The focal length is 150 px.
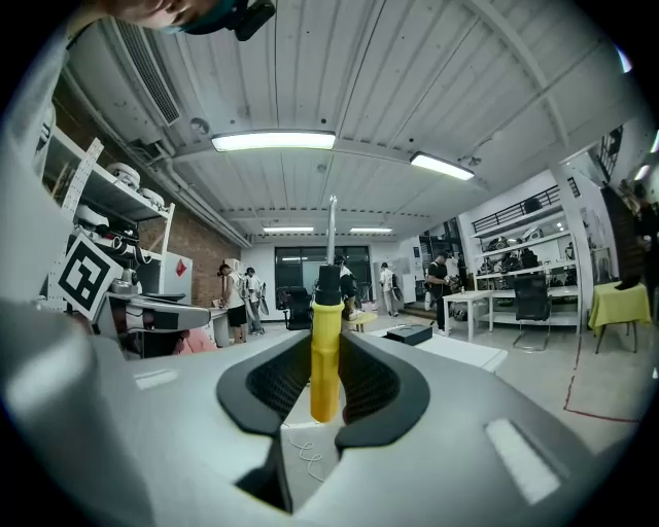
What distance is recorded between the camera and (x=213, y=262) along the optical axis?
10.507ft

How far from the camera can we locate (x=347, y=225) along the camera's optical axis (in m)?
4.731

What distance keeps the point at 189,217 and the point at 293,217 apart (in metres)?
2.159

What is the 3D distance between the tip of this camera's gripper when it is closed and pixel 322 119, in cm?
205.2

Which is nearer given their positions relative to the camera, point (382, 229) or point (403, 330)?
point (403, 330)

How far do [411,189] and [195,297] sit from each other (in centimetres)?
480.5

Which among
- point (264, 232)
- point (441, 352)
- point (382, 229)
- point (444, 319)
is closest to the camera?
point (441, 352)

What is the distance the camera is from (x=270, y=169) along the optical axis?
2.129 m

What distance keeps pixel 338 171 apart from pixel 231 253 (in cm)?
385.6

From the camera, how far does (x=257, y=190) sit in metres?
2.629

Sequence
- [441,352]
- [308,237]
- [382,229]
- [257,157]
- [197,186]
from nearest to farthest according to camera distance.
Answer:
[441,352] < [257,157] < [197,186] < [382,229] < [308,237]

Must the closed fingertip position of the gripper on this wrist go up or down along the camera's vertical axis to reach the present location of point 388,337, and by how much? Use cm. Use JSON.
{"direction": "down", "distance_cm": 41.0}

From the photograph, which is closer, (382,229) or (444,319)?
(444,319)

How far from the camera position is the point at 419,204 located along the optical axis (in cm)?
342.7

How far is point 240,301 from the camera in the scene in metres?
2.713

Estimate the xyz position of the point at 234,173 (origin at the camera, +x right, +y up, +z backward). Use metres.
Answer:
(-1.499, 1.360, -2.063)

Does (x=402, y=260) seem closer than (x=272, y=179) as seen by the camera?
No

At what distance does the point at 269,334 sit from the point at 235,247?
291.0cm

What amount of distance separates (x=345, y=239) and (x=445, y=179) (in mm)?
3629

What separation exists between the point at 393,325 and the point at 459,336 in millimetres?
1563

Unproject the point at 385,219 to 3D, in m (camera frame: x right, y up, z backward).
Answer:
(1.496, 1.045, -3.917)

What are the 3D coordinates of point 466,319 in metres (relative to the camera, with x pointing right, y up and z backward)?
(3.226, -1.415, -2.802)

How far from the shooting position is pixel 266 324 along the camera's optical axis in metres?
4.456

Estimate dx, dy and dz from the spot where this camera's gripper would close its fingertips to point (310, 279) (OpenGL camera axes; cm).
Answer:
(-61.7, -63.0, -508.9)

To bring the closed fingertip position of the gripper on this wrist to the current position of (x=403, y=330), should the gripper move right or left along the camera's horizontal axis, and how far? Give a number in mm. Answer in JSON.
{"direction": "right", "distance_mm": 443}

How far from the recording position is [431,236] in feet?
19.071

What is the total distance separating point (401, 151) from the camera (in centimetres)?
181.7
